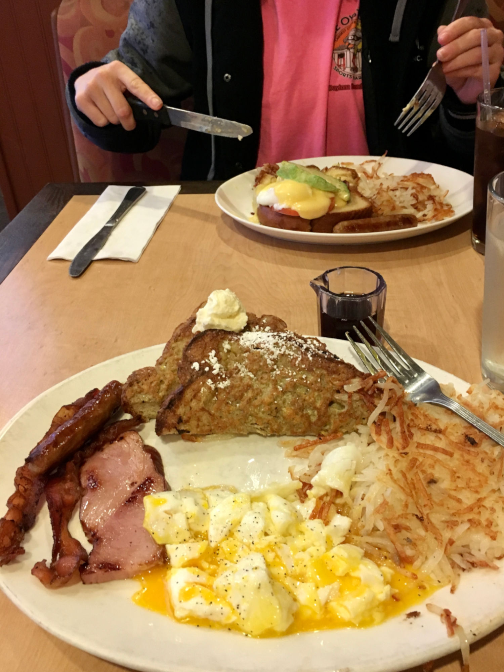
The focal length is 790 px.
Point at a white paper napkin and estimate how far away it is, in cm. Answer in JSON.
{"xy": [126, 227], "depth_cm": 79.0}
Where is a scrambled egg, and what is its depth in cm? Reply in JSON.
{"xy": [262, 559], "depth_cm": 44.5}
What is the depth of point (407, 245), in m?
0.744
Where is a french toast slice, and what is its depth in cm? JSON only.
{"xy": [260, 387], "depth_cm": 53.2}
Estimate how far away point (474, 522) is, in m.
0.459
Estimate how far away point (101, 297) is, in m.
0.692
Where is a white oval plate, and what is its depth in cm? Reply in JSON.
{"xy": [443, 174], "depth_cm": 83.0}
